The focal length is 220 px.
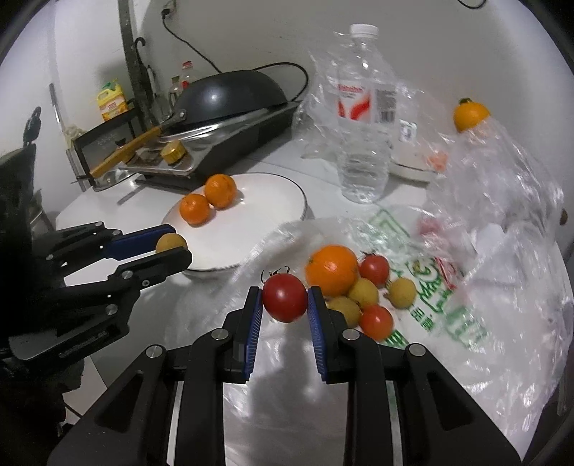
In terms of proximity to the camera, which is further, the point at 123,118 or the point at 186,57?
the point at 123,118

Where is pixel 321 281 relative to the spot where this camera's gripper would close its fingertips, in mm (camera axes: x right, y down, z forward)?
(27, -1, 31)

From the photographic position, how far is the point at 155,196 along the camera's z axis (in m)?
0.379

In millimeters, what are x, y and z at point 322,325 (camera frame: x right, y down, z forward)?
(16, 38, 85)

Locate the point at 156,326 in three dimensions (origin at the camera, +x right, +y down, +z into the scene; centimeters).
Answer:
(-12.2, 8.8, 17.2)

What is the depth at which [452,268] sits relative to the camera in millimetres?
158

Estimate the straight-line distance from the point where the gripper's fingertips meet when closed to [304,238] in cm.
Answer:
6.0

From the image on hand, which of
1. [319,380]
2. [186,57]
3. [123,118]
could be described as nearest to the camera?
[319,380]

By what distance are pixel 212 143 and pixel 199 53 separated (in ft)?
2.063

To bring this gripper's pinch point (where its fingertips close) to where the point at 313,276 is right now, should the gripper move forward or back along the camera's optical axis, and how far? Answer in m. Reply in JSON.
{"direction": "forward", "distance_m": 0.037}

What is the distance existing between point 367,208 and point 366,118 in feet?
0.376

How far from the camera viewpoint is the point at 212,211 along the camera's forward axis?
286 millimetres

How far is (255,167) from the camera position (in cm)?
39.5

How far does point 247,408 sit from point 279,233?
0.135 metres

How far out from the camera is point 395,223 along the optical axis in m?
0.203

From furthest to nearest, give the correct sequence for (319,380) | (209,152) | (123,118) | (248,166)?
(123,118) → (248,166) → (209,152) → (319,380)

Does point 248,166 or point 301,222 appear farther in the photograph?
point 248,166

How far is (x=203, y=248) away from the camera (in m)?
0.238

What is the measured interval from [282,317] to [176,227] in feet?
0.680

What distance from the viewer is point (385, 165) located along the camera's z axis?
0.239 metres

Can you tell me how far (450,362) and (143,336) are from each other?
26.7cm

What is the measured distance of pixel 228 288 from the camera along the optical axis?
160 millimetres

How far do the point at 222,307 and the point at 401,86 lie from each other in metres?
0.358

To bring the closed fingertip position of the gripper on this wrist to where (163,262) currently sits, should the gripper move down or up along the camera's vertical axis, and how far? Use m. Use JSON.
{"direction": "up", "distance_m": 0.018}

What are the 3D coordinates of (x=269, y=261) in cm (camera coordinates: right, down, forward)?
(-1.1, 2.1, 17.0)

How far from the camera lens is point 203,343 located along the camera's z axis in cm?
7.0

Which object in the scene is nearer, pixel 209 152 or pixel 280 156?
pixel 209 152
